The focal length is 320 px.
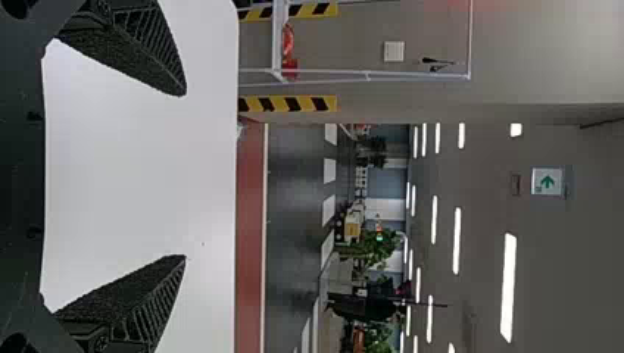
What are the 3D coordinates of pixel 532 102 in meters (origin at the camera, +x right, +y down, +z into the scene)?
(1.311, -0.435, 1.883)

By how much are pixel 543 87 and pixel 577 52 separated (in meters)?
0.261

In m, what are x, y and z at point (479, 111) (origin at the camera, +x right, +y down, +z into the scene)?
(1.123, -0.432, 2.134)

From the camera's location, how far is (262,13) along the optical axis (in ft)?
7.250

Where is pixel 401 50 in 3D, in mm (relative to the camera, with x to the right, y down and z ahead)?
(569, -797, 2031)

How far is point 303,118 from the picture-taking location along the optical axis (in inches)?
103.11

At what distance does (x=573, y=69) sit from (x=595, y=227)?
1311 mm

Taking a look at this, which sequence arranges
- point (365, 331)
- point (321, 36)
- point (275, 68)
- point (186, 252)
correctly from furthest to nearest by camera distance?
point (365, 331), point (321, 36), point (275, 68), point (186, 252)

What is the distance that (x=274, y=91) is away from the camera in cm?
221.2

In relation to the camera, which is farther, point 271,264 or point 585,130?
point 271,264

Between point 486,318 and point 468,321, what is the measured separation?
84.1 centimetres

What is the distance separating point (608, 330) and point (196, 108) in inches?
123.35

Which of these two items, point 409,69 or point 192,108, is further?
point 409,69

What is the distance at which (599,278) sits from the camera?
2.336 metres

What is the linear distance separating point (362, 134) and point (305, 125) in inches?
205.46

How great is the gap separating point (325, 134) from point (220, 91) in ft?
20.715

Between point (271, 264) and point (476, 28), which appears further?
point (271, 264)

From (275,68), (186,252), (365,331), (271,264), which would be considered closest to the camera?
(186,252)

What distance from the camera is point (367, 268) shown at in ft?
29.416

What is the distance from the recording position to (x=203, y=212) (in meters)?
0.511

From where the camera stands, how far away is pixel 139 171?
14.43 inches

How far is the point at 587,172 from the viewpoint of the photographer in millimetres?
2473

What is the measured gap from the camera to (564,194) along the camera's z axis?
2.676 m
